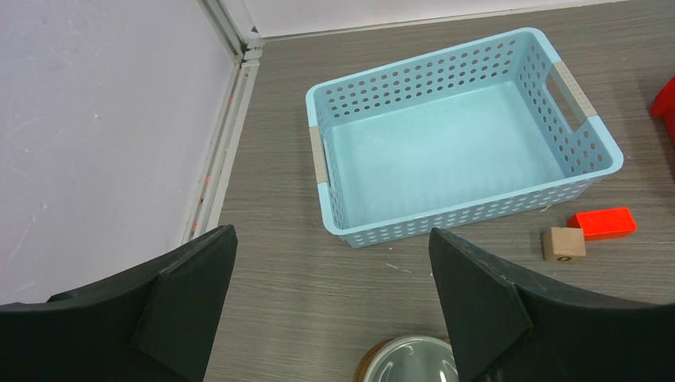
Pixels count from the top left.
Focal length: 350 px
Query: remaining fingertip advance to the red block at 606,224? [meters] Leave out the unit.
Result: 0.118
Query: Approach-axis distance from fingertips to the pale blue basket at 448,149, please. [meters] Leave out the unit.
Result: 0.253
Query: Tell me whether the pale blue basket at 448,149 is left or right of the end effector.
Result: right
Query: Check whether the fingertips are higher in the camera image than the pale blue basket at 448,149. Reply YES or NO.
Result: NO
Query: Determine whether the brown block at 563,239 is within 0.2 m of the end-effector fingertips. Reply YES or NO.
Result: NO
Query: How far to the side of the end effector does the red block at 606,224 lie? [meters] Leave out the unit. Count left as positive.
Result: -0.282
